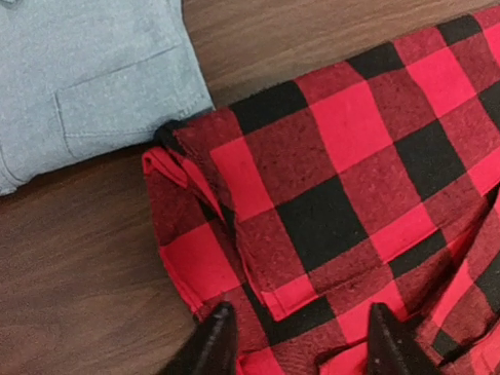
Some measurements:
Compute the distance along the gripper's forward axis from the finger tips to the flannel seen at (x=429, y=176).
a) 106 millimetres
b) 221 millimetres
a
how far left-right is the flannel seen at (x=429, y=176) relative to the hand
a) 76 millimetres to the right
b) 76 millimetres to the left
a
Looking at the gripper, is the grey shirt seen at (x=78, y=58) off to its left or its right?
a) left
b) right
a
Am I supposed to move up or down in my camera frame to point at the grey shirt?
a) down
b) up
b
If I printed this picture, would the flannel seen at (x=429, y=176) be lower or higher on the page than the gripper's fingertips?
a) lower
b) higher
b
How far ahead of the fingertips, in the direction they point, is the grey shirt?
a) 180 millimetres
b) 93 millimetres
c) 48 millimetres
b
